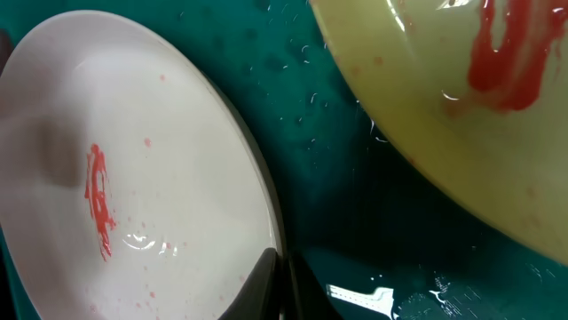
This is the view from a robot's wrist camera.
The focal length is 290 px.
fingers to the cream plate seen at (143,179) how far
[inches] ~3.4 in
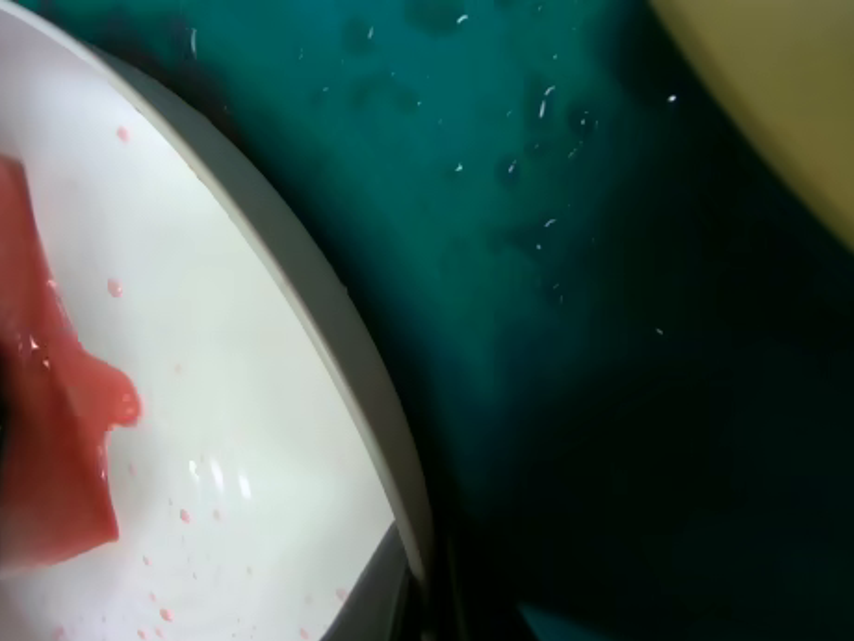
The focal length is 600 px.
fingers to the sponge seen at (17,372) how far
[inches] ~3.8 in
